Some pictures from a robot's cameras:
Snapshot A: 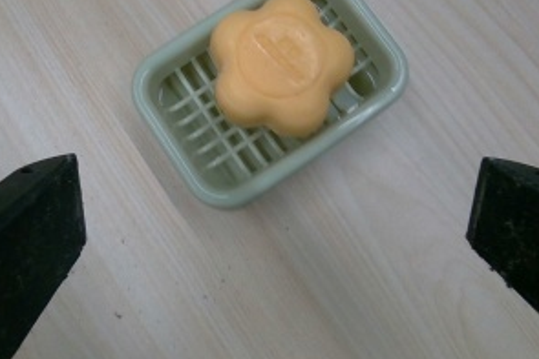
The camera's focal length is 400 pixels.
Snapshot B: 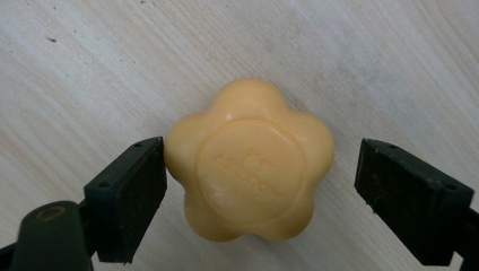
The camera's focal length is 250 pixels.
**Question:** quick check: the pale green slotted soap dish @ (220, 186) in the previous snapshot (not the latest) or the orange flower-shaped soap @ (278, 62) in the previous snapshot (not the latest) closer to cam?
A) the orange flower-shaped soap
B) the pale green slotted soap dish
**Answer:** A) the orange flower-shaped soap

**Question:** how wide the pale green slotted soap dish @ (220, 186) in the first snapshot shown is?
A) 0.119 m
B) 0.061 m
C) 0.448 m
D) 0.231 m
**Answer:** A) 0.119 m

